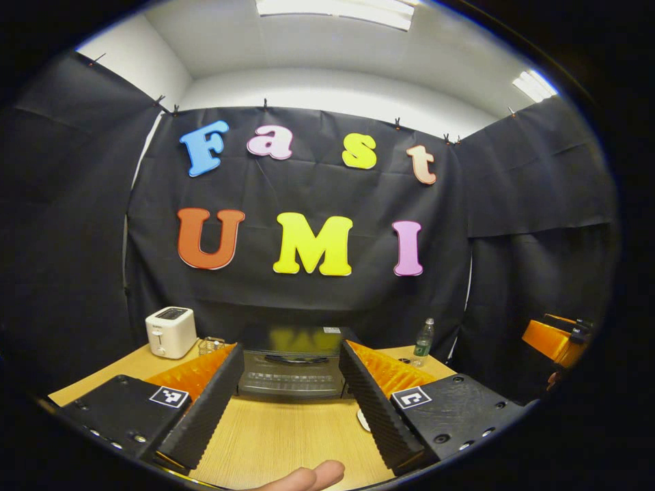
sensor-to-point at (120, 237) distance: 0.599 m
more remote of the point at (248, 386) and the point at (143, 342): the point at (143, 342)
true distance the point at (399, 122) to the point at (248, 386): 1.503 m
